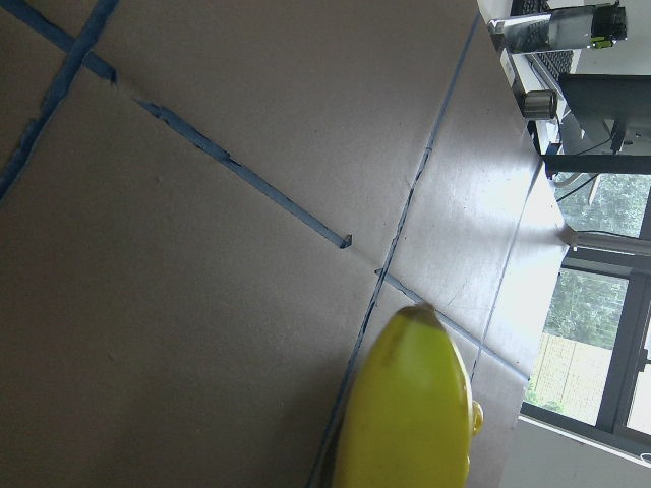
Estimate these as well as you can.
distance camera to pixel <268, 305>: 16.9 inches.
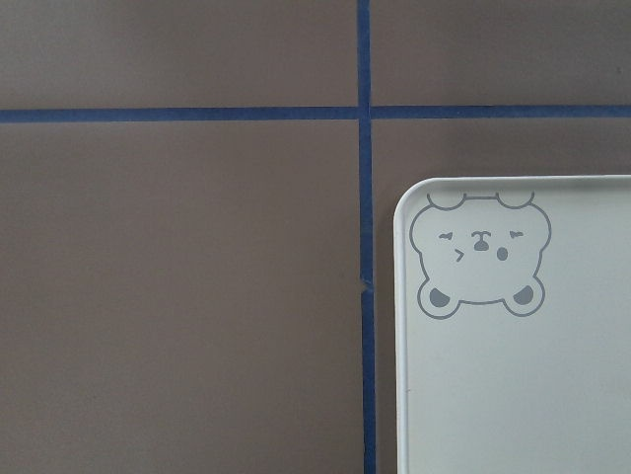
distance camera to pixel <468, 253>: 14.2 inches.
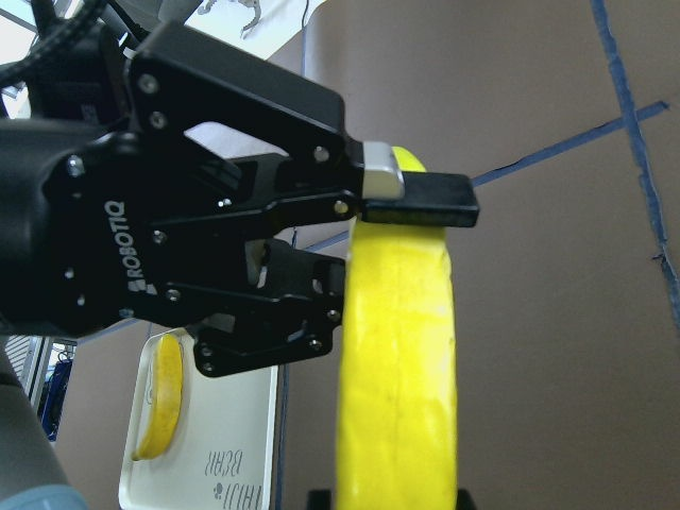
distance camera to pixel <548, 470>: 13.4 inches.
